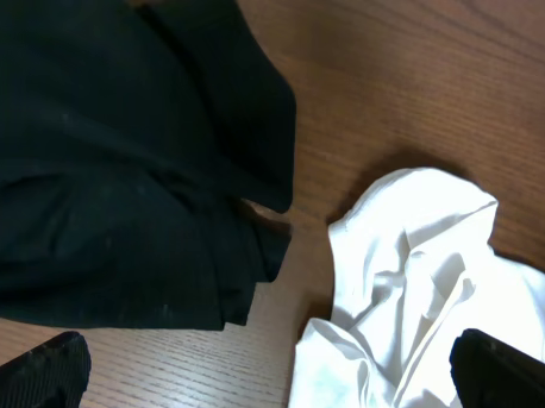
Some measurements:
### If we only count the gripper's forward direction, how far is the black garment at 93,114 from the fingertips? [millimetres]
179 millimetres

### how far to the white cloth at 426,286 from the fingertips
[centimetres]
22.9 centimetres

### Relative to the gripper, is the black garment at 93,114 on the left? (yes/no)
yes

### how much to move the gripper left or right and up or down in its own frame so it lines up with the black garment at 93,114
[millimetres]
left 114 millimetres; up 21 millimetres

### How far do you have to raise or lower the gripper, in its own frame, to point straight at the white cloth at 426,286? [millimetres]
down 104 millimetres

